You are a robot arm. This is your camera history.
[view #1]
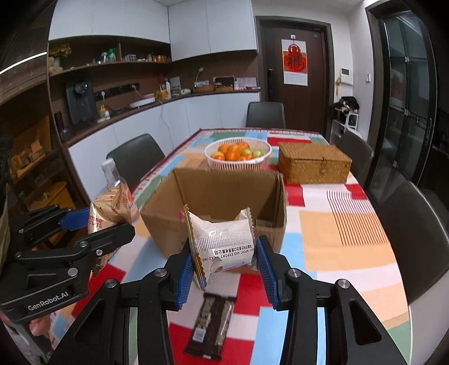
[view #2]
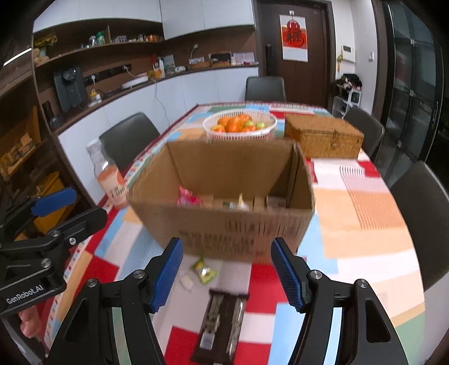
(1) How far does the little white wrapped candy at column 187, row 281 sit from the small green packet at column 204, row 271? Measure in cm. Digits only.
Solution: 3
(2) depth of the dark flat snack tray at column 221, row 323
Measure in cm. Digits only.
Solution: 19
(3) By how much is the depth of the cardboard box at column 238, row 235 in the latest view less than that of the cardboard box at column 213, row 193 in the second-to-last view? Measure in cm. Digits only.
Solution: 18
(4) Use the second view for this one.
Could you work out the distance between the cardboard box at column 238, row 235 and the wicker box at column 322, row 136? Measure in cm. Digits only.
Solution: 40
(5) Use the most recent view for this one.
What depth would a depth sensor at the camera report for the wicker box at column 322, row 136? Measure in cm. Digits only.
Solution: 42
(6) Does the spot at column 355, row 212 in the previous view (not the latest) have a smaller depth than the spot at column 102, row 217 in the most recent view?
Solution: no
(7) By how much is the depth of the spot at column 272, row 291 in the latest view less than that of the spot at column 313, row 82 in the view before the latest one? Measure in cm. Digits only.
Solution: 153
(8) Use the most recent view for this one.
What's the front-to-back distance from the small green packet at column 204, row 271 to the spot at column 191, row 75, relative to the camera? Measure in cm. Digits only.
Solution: 134
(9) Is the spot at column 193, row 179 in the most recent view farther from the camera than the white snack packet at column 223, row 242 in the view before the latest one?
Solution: yes
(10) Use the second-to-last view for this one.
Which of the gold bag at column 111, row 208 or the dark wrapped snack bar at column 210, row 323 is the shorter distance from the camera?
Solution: gold bag
